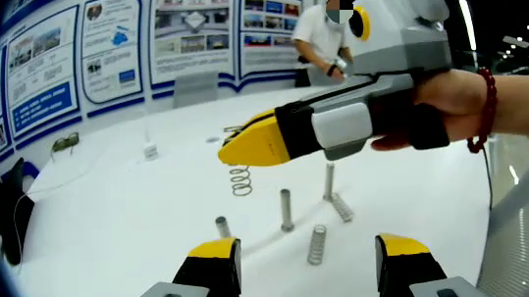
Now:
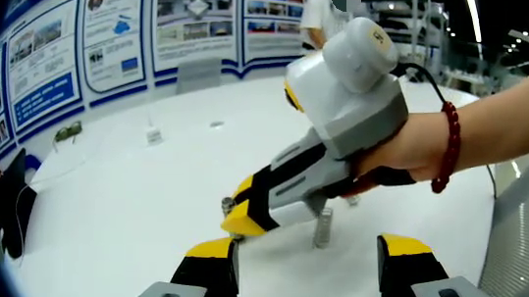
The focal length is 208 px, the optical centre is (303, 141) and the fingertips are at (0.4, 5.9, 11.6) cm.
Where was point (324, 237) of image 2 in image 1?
[318, 255]
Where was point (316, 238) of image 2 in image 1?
[310, 256]
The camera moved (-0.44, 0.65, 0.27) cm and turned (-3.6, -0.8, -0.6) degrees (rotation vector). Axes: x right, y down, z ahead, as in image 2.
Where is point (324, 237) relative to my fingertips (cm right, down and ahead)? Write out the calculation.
In image 1: (318, 255)
Lens distortion: too large to triangulate
Depth ≈ 20.1 cm
Right of the camera ≈ 2.1 cm
Down from the camera ≈ 10.1 cm
Offset = (right, down, depth) − fingertips = (2.1, 10.1, 20.1) − (0.4, 5.9, 11.6) = (1.7, 4.2, 8.5) cm
If I closed now, would that point be between the fingertips? no
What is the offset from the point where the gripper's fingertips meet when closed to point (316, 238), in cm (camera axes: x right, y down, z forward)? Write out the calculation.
In image 1: (310, 256)
Lens distortion: too large to triangulate
Depth ≈ 19.9 cm
Right of the camera ≈ 1.3 cm
Down from the camera ≈ 10.1 cm
Offset = (right, down, depth) − fingertips = (1.3, 10.1, 19.9) − (0.4, 5.9, 11.6) = (0.9, 4.2, 8.3) cm
If I closed now, would that point be between the fingertips? no
